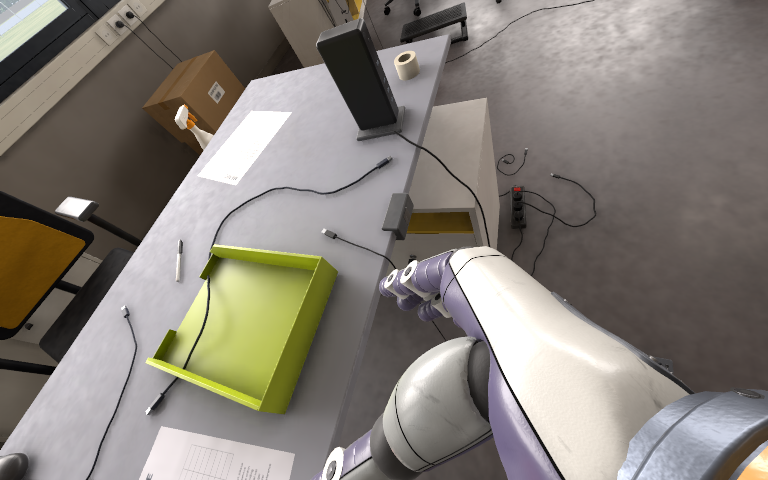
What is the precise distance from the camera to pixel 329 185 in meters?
0.76

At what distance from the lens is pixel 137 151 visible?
2.15 meters

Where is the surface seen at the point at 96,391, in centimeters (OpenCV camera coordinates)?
(-62.0, 32.7, 69.0)

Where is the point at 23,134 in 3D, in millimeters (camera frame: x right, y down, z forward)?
(-1861, -545, 1653)

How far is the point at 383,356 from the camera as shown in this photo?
1.28 meters

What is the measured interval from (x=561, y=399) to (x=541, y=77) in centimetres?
209.5

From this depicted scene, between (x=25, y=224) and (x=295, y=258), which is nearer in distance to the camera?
(x=295, y=258)

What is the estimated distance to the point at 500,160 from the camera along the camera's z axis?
61.66 inches

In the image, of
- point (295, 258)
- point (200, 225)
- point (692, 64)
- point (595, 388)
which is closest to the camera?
point (595, 388)

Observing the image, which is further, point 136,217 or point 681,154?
point 136,217

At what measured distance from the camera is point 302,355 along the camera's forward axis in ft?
1.78

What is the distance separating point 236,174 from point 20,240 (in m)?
1.04

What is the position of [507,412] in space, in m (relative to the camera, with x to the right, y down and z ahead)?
(0.028, 0.040, 0.074)

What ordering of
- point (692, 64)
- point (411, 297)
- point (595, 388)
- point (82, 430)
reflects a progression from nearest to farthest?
point (595, 388) → point (411, 297) → point (82, 430) → point (692, 64)

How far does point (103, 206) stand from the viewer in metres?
2.01

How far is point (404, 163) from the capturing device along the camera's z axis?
709 mm

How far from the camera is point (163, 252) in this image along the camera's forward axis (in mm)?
868

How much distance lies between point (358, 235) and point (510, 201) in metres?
0.97

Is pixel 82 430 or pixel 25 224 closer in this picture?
pixel 82 430

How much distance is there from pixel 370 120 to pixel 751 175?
4.544ft

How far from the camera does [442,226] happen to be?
36.53 inches

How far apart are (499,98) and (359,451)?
1.99 m

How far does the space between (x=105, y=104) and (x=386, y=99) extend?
7.240 ft
